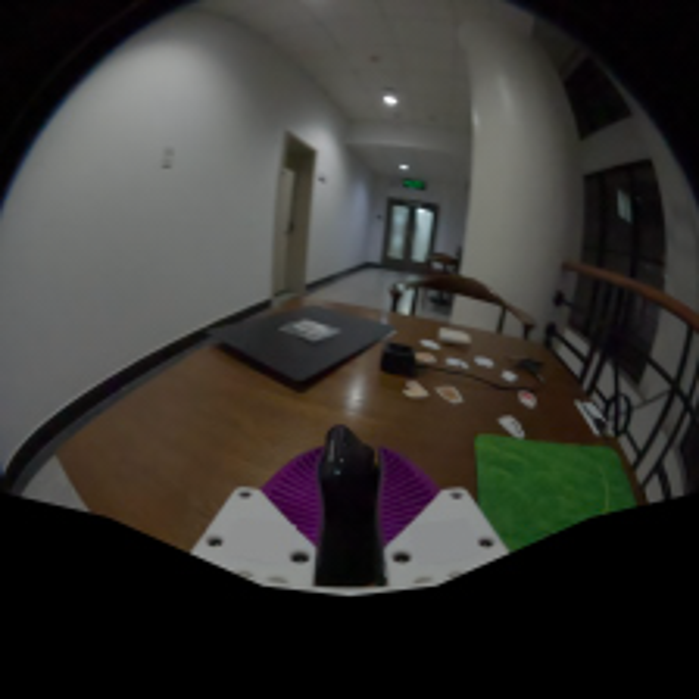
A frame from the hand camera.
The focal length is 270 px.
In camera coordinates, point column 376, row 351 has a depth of 46.6 cm.
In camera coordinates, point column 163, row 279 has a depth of 147.1 cm.
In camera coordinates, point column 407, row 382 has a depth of 38.0 cm.
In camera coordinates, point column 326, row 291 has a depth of 395.6 cm.
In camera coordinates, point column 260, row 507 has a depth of 8.7 cm.
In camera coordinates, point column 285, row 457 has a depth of 22.9 cm.
